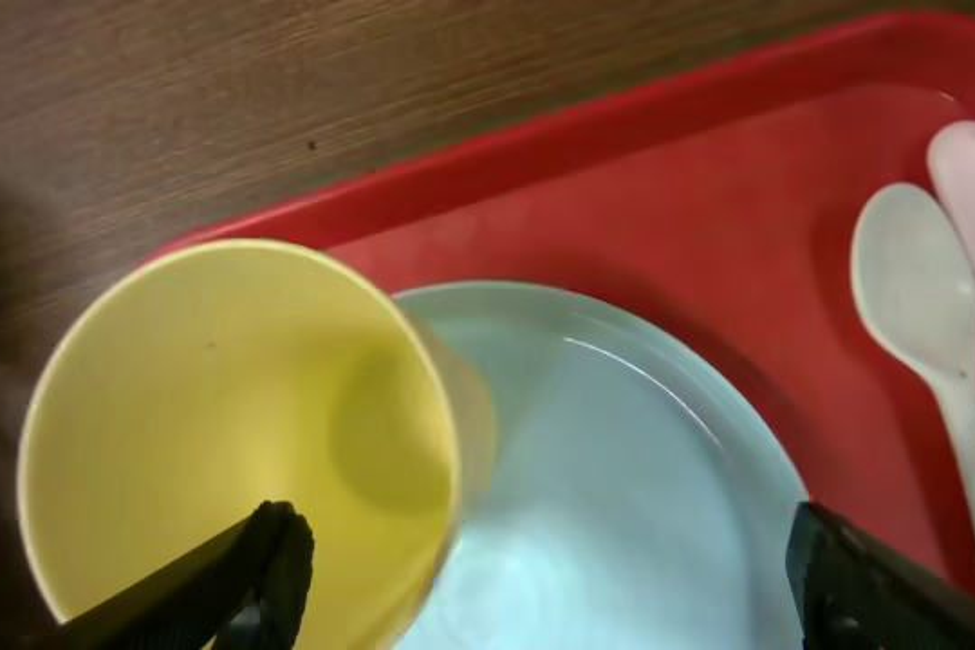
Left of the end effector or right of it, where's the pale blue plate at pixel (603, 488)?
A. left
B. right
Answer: B
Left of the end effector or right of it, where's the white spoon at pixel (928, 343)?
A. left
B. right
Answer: B
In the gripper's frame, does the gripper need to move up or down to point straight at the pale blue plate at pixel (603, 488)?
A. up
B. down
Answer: B
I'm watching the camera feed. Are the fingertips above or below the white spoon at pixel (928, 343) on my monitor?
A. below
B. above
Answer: A
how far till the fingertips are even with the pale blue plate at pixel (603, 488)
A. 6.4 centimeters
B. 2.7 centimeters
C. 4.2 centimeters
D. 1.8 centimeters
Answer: A
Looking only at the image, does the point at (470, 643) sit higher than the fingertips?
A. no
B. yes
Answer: A
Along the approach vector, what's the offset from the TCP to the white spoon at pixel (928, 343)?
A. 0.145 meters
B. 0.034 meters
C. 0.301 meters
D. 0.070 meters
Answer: D
